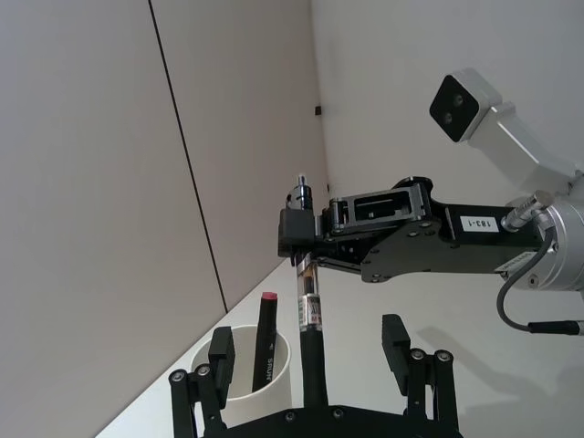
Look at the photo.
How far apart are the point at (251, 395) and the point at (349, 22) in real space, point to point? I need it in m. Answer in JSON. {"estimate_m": 0.682}
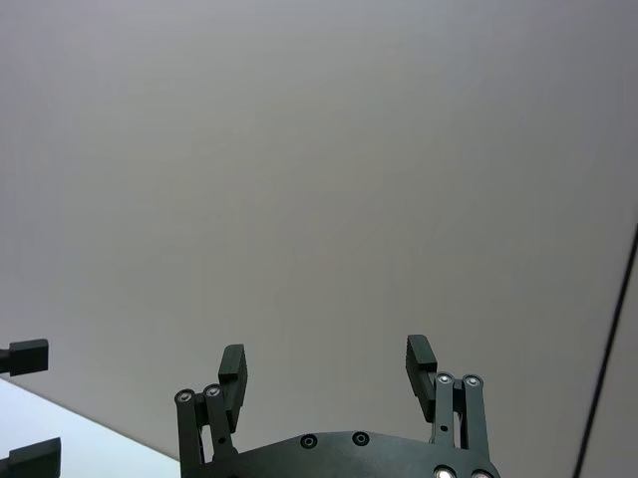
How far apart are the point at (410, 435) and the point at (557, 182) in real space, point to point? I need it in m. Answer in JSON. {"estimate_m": 0.239}
